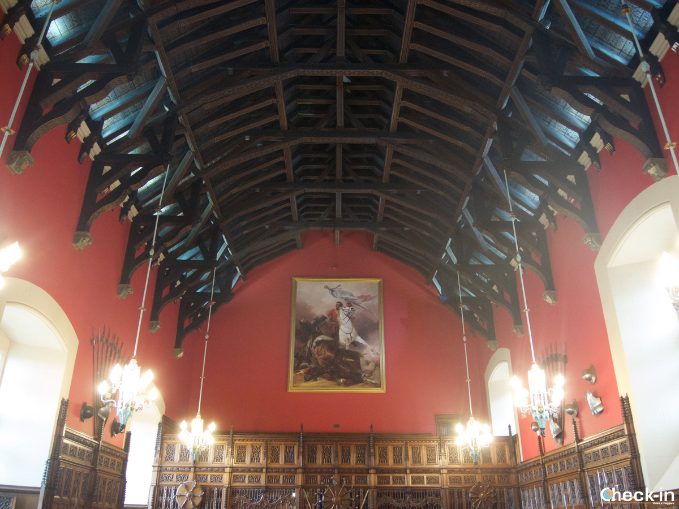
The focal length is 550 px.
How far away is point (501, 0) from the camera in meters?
6.53

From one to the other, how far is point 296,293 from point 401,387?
141 inches

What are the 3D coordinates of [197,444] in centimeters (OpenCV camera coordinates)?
(-272, 365, 1055)

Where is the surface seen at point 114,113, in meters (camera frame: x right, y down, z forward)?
(-3.08, -1.93, 7.52)

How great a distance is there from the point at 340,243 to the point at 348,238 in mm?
287

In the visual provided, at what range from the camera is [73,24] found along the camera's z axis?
639cm

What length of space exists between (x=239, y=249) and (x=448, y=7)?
7609 millimetres

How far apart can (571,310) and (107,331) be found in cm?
738

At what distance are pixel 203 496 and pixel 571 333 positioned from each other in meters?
7.97

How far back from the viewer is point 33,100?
6102mm

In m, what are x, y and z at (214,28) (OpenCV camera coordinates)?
(-1.72, -3.10, 7.52)

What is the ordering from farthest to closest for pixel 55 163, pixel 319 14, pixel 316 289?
pixel 316 289, pixel 319 14, pixel 55 163

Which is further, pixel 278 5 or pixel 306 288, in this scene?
pixel 306 288

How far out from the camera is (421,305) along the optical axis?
46.8ft

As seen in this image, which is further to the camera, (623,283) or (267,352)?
(267,352)

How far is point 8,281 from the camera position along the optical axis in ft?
20.0

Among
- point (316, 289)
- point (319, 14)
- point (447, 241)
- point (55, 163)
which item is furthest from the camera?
point (316, 289)

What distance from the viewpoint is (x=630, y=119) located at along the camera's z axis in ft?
20.7

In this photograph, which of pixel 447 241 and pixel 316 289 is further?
pixel 316 289

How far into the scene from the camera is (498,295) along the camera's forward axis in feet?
35.7

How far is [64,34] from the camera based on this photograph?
21.1 feet

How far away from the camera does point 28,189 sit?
6.45 metres

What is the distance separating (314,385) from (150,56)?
8.65 m
